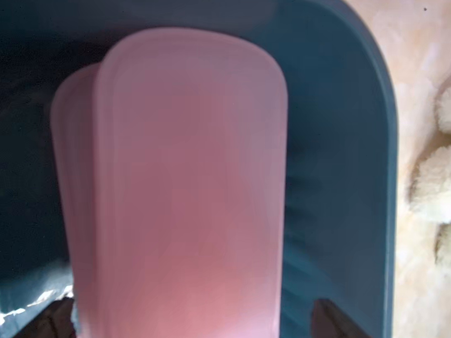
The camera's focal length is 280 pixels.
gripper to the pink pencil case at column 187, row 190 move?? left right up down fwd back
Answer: Shift 1 mm to the left, 33 mm up and 21 mm forward.
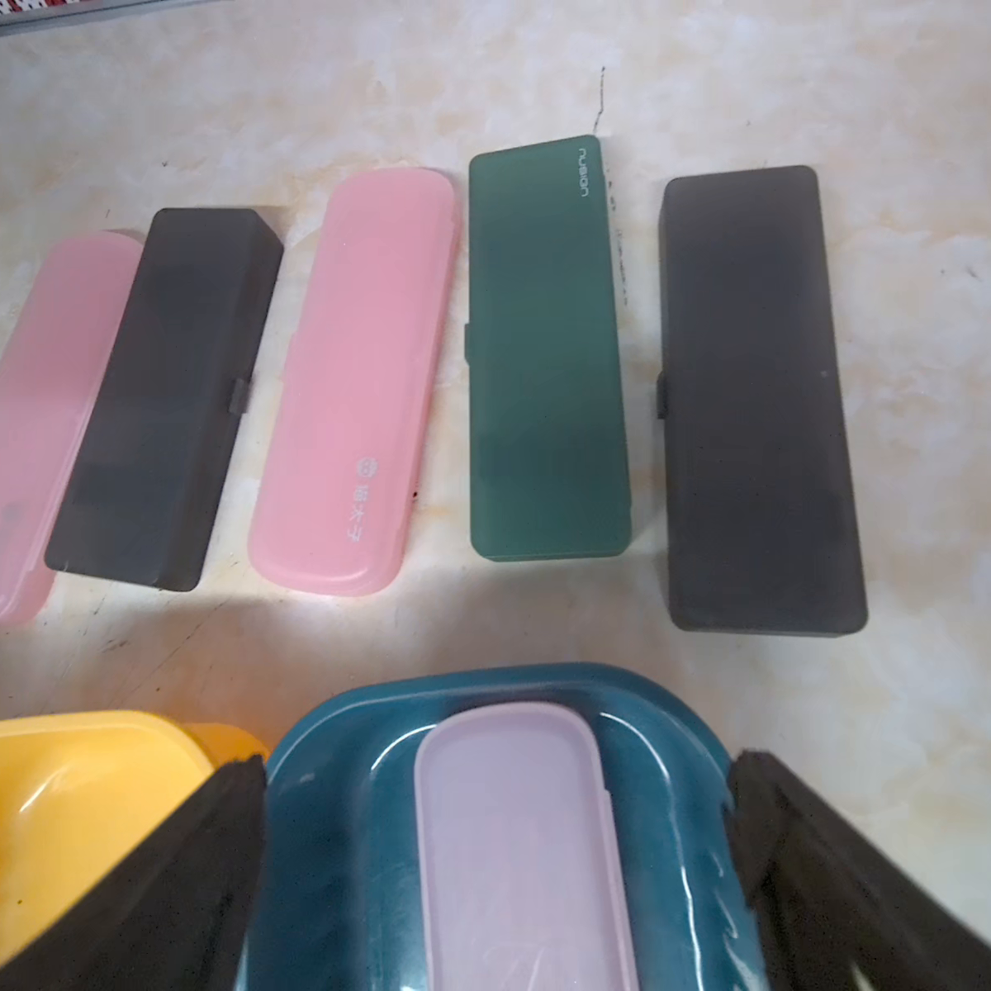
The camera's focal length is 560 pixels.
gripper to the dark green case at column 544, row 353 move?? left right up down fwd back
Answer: Shift 21 mm to the right, 23 mm up and 204 mm forward.
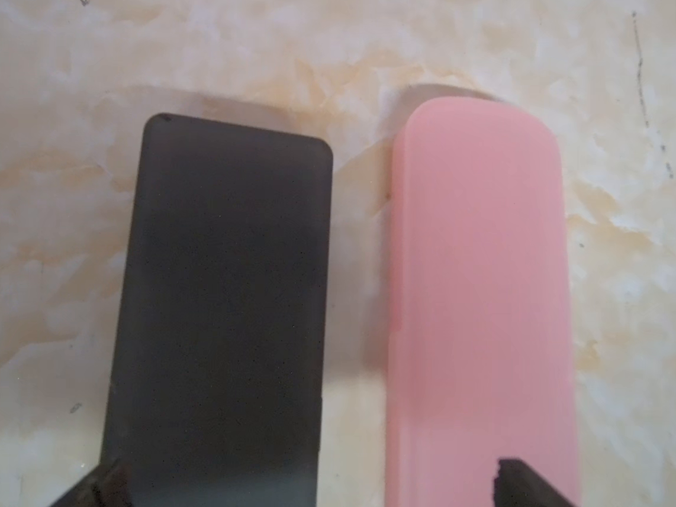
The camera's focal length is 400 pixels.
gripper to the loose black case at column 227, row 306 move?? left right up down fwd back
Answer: Shift 27 mm to the left, 15 mm up and 49 mm forward.
